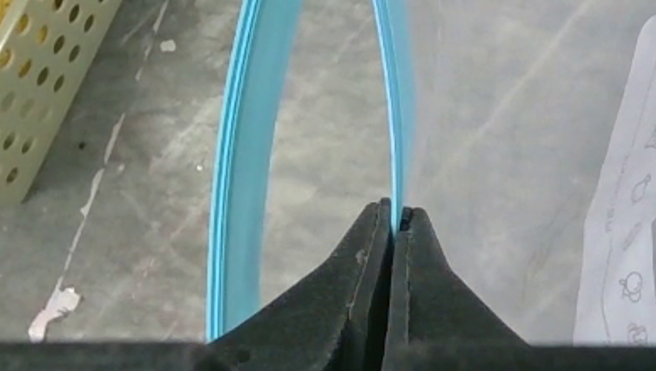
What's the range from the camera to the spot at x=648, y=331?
approx. 318 mm
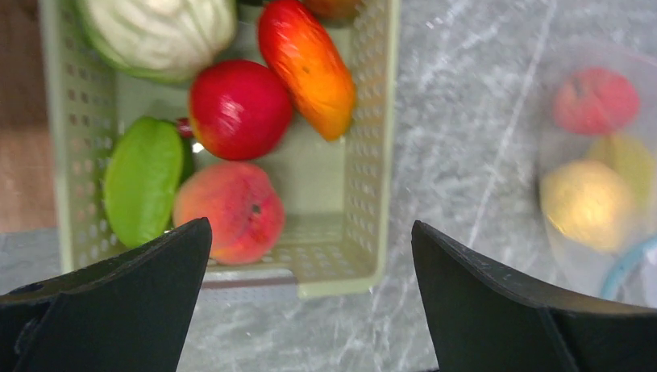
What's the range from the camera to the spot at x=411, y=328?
approx. 371 mm
